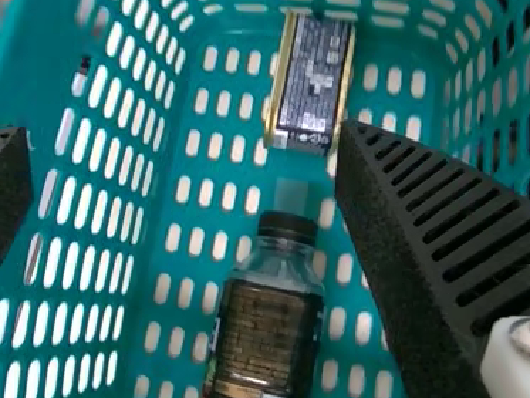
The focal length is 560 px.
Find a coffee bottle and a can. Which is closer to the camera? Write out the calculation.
Coffee bottle: pixel (262, 356), depth ≈ 32.7 cm
Can: pixel (311, 81), depth ≈ 38.5 cm
Depths: 32.7 < 38.5
Answer: coffee bottle
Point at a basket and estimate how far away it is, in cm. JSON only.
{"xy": [83, 375], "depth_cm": 35.2}
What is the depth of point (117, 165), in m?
0.37
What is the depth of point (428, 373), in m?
0.08
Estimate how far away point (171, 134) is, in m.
0.43
